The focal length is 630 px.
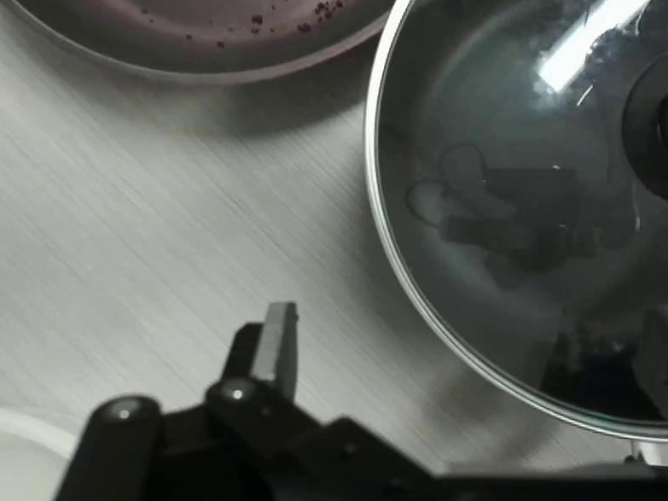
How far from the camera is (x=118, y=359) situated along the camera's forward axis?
0.391 metres

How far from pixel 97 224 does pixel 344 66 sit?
0.179 meters

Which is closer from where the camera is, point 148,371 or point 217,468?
point 217,468

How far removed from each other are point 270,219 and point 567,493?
0.981 feet

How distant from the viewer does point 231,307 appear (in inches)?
15.03

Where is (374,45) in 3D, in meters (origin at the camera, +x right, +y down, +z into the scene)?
(0.024, -0.120, 0.368)

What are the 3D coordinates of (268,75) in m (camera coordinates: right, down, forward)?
(-0.034, -0.091, 0.327)

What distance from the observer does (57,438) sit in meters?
0.337

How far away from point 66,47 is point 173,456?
0.287 meters

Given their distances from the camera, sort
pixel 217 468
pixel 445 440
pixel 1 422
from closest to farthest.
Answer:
pixel 217 468 → pixel 1 422 → pixel 445 440

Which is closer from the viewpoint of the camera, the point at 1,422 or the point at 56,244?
the point at 1,422

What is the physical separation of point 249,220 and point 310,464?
297mm

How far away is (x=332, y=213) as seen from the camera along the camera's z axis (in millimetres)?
374

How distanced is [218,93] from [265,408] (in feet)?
0.986

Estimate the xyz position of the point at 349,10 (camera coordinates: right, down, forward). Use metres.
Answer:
(0.009, -0.142, 0.371)

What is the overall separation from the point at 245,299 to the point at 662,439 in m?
0.233

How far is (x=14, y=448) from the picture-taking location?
384 millimetres

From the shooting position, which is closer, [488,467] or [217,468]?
[217,468]

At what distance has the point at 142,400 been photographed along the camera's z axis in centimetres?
10.6

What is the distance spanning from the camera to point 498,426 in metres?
0.364

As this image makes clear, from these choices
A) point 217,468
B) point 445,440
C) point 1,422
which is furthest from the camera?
point 445,440

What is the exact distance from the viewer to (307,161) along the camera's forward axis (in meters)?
0.375

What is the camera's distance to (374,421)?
1.223 ft
